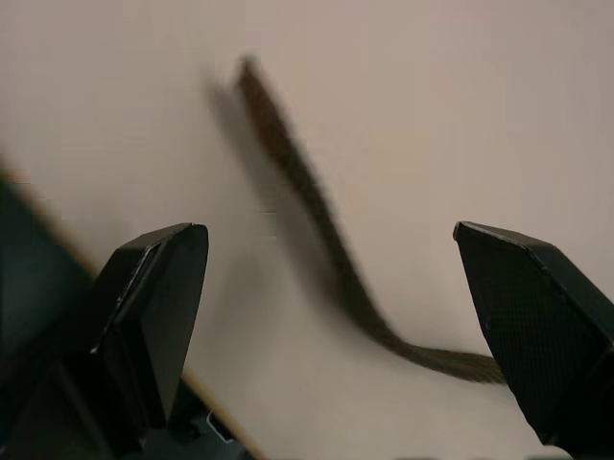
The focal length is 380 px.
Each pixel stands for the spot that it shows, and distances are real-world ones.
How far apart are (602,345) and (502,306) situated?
0.023 meters

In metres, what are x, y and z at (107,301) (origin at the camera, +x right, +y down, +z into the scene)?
(-0.031, 0.012, 0.060)

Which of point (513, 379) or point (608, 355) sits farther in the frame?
point (513, 379)

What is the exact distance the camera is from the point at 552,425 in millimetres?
67

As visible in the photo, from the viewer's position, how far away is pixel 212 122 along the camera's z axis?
0.154m

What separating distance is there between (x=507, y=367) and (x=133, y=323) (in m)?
0.073

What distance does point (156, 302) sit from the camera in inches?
2.52

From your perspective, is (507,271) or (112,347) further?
(507,271)

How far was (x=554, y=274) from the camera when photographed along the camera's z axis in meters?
0.066

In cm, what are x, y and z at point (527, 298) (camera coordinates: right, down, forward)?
(4.2, 1.3, 7.1)

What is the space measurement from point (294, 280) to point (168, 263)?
83 mm

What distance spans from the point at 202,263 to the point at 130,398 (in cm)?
4.2

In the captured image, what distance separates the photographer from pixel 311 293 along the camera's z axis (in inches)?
5.90

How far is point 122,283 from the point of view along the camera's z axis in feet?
0.207

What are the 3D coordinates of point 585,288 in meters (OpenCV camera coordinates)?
(0.048, 0.010, 0.064)

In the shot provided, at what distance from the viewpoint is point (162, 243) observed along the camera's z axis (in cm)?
7.4

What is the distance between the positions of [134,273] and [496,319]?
7.4 cm

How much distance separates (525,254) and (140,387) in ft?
0.242

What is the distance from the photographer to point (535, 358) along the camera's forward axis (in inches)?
2.72

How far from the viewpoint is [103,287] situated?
0.063 m
